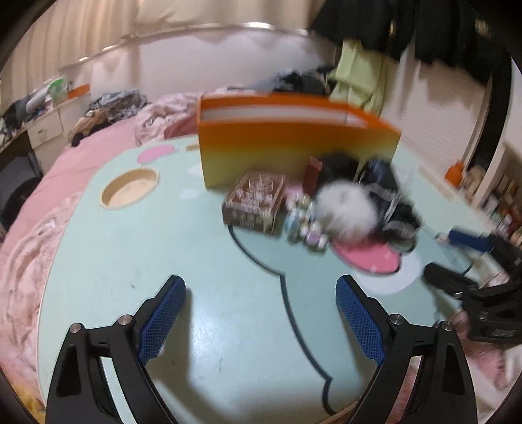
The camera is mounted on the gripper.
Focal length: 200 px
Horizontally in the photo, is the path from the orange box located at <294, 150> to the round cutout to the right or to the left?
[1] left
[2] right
[1]
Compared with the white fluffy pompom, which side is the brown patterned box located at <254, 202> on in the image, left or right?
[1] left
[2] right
[1]
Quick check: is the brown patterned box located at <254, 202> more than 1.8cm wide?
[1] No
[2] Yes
[2]
